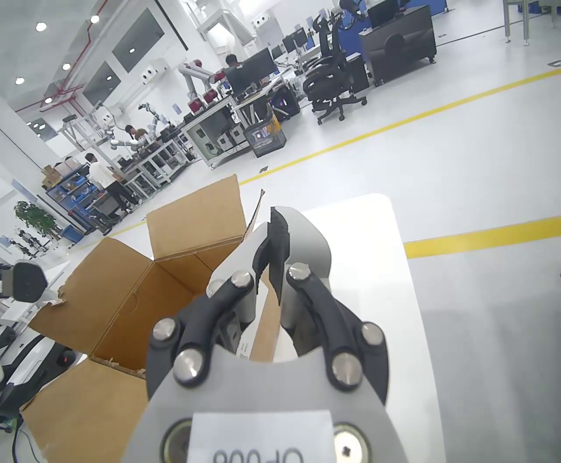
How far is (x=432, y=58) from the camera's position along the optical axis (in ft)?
7.235

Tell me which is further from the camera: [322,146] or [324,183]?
[322,146]

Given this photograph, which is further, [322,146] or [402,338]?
[322,146]

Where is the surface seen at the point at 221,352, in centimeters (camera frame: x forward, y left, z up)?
(6.2, 1.4, -3.8)

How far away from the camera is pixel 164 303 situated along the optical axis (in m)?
0.485

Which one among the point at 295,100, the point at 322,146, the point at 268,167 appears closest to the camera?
the point at 322,146

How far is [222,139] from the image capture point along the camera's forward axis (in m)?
3.692

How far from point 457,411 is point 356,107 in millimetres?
2806

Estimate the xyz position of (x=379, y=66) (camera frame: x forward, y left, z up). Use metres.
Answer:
(2.548, -1.443, 2.074)

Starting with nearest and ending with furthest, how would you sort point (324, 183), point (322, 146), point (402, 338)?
point (402, 338) < point (324, 183) < point (322, 146)

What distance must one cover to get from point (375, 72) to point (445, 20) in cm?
187.7

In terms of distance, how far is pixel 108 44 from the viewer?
166.64 inches

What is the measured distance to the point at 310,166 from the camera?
2101 millimetres

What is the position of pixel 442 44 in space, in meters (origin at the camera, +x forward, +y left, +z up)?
(2.324, -2.213, 2.295)

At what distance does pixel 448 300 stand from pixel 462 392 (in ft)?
1.000

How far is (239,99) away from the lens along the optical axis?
10.125 feet

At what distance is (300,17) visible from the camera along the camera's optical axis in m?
3.993

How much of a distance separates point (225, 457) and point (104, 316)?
1.589ft

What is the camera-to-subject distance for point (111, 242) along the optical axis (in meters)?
0.437

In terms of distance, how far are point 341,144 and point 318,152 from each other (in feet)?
0.806

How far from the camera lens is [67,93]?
195.40 inches

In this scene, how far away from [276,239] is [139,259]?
0.462 m

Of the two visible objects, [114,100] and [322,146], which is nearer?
[322,146]
